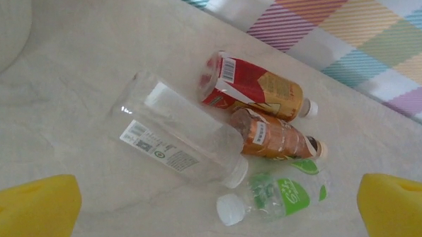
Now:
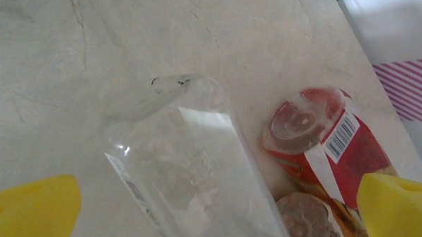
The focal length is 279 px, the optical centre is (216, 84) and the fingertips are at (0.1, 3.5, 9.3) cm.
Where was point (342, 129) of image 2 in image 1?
[226, 66]
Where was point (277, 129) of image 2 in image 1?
[202, 89]
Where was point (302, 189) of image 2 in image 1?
[234, 111]
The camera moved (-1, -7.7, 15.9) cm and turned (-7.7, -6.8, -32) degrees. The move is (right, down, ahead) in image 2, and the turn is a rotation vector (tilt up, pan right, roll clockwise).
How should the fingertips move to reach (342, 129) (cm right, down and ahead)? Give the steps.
In image 1: (226, 66)
Lens distortion: small
Without the rotation = (226, 66) rotated by (7.7, 6.8, 32) degrees = (277, 47)
Shift in y = 47 - 129 = -82 px
Pixels from centre = 47 - 84 = -37 px
Depth = (focal length * move down - pixels from centre * move ahead) / shift = (279 * (-7.7) - (-37) * 15.9) / (-82) = (-2148.3 - (-588.3)) / (-82) = -1560 / (-82) = 19.0 cm
Right of the camera = (x - centre x) * depth / focal length = (342 - 216) * 19.0 / 279 = 8.6 cm
Down from the camera = (y - centre y) * depth / focal length = (129 - 84) * 19.0 / 279 = 3.1 cm
Offset = (right, down, depth) - fingertips = (8.6, 3.1, 19.0) - (0.1, 3.5, 9.3) = (8.5, -0.4, 9.7) cm
Between the fingers? no
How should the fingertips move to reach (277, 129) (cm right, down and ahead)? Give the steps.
In image 1: (202, 89)
Lens distortion: small
Without the rotation = (202, 89) rotated by (7.7, 6.8, 32) degrees = (243, 54)
Shift in y = 54 - 129 = -75 px
Pixels from centre = 54 - 84 = -30 px
Depth = (focal length * move down - pixels from centre * move ahead) / shift = (279 * (-7.7) - (-30) * 15.9) / (-75) = (-2148.3 - (-477)) / (-75) = -1671.3 / (-75) = 22.3 cm
Right of the camera = (x - centre x) * depth / focal length = (277 - 216) * 22.3 / 279 = 4.9 cm
Down from the camera = (y - centre y) * depth / focal length = (129 - 84) * 22.3 / 279 = 3.6 cm
Offset = (right, down, depth) - fingertips = (4.9, 3.6, 22.3) - (0.1, 3.5, 9.3) = (4.8, 0.1, 13.0) cm
Between the fingers? no
